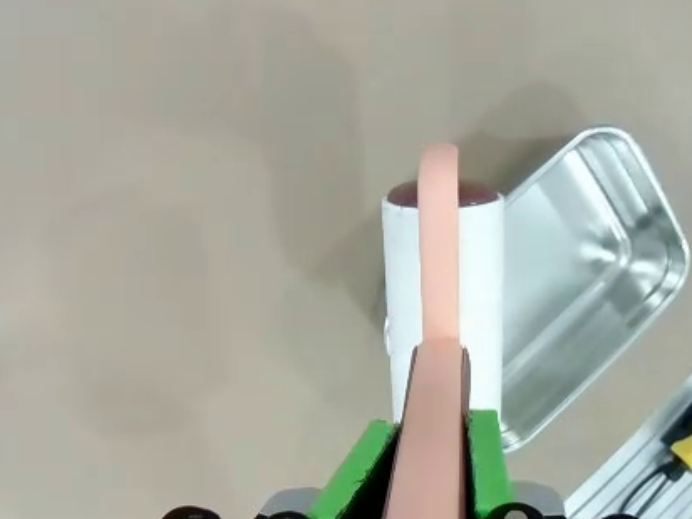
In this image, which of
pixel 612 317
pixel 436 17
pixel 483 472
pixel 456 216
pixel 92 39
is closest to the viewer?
pixel 483 472

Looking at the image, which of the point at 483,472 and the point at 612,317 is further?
the point at 612,317

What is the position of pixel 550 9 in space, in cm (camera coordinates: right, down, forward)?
(12.5, -16.0, 34.9)

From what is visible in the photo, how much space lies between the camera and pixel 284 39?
0.322 metres

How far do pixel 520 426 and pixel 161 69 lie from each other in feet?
0.953

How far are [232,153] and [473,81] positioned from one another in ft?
0.482

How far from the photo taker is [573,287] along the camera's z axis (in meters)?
0.386

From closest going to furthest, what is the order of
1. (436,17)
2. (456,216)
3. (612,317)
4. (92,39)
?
(456,216), (92,39), (436,17), (612,317)

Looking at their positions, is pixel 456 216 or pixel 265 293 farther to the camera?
pixel 265 293

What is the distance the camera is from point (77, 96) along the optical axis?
305 millimetres

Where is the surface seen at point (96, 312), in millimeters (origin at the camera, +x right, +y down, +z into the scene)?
(-143, 29, 329)

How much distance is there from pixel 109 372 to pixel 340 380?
139mm

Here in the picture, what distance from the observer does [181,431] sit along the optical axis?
352 millimetres

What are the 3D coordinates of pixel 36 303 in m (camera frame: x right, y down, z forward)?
(-0.179, 0.024, 0.321)

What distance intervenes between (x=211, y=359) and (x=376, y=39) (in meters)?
0.206

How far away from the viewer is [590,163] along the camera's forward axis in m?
0.361

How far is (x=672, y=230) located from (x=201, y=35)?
0.984 feet

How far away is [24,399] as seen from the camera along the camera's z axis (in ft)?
1.075

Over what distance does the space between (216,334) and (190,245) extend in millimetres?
53

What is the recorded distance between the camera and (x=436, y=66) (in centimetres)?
34.2

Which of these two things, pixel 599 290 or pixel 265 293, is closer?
pixel 265 293

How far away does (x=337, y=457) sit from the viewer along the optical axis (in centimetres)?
37.6

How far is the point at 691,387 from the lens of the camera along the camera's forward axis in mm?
613
